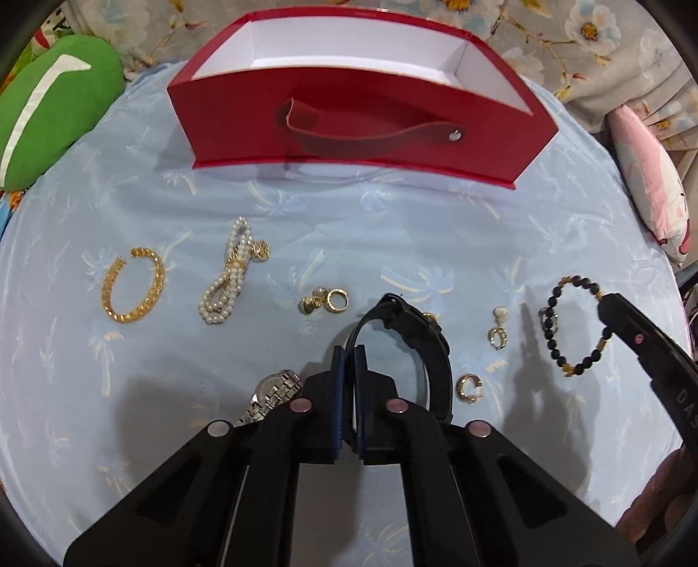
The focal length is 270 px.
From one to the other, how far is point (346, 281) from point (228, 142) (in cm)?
15.4

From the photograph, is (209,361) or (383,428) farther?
(209,361)

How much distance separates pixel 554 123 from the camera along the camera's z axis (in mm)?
156

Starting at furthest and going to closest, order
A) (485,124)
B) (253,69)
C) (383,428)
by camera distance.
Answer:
(485,124), (253,69), (383,428)

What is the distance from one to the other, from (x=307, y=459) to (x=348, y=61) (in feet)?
1.42

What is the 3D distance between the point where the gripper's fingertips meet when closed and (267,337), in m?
0.05

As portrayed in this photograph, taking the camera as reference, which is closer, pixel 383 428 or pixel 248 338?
pixel 383 428

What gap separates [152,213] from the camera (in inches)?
6.94

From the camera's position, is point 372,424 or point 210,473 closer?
point 210,473

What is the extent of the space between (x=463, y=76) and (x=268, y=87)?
0.32m

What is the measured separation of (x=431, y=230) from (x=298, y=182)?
0.363ft

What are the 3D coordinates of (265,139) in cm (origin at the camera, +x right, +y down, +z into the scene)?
(-6.8, -11.7, 19.0)

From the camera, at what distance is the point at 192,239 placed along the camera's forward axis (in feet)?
0.56

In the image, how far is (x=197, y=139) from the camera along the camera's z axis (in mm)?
177

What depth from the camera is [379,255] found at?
0.592 feet

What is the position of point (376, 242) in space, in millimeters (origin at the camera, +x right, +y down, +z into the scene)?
(19, -28, 185)

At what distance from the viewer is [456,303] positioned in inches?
6.76

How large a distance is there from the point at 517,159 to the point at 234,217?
0.837 ft

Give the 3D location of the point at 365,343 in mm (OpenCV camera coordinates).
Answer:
(10, 35, 154)

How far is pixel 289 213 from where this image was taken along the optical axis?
18.7cm

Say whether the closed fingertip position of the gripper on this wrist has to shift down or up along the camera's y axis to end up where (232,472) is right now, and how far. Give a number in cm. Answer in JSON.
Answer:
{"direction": "down", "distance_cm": 1.7}

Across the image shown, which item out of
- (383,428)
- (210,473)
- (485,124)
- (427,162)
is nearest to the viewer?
(210,473)

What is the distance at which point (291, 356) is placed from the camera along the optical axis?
0.479ft

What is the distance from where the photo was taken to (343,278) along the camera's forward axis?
170 mm

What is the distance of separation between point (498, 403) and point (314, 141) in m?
0.21

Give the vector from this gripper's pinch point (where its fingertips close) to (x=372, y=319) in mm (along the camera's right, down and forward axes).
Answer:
(14, -14, 20)

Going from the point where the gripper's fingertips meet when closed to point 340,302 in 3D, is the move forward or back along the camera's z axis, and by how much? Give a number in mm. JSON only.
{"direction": "forward", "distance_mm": 33}
